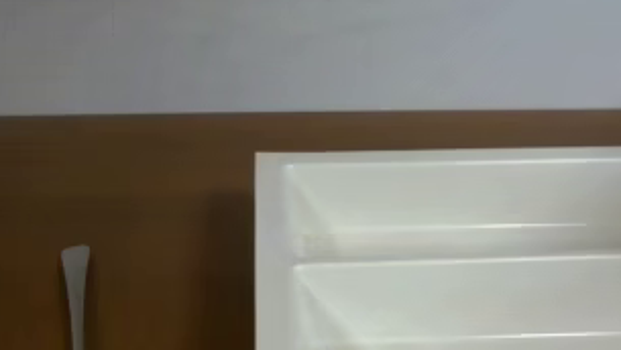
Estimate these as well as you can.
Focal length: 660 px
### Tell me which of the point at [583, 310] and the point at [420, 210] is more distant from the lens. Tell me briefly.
The point at [420, 210], by depth.

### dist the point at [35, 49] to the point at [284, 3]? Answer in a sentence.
I'd say 23.2 cm.

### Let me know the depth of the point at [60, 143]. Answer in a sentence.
The camera is 57.2 cm from the point at [60, 143].

